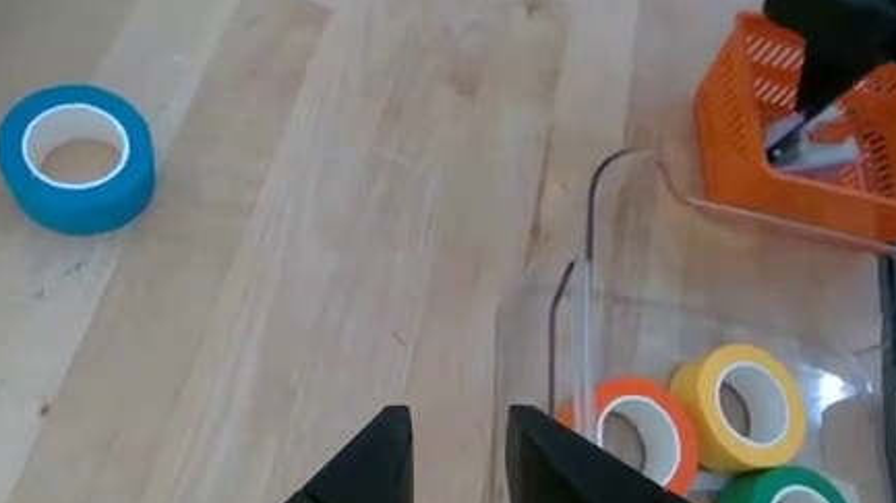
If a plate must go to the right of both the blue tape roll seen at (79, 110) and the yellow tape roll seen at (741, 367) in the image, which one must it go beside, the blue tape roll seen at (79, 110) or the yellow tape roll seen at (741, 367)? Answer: the yellow tape roll
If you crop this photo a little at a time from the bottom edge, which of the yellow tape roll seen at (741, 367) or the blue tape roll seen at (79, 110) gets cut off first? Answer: the yellow tape roll
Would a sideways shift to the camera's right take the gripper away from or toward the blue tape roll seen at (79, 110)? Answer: away from
